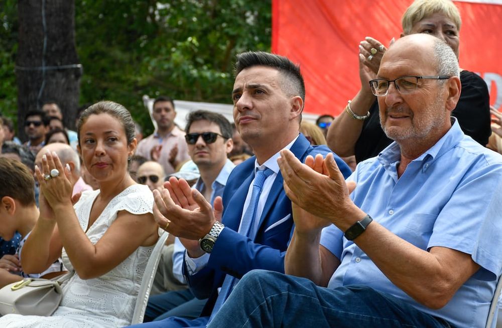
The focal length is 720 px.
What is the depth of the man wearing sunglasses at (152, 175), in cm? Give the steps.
Opposite edges: (135, 175), (165, 175)
Actual size ≈ 30.2 cm
Apparent size = 165 - 135 = 30 px
Depth = focal length * actual size / apparent size = 720 * 30.2 / 30 = 724.8 cm
